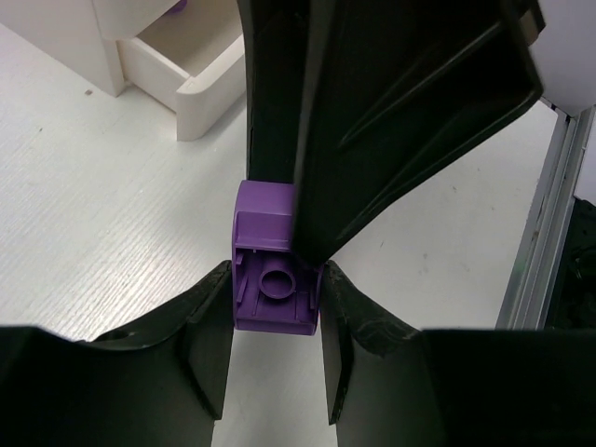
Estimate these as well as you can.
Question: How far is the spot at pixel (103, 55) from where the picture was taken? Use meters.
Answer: 0.300

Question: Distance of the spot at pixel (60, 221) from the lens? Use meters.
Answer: 0.306

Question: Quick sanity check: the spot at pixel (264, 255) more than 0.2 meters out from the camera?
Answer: No.

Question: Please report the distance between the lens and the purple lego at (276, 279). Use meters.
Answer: 0.136

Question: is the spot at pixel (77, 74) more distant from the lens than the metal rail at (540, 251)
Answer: No.

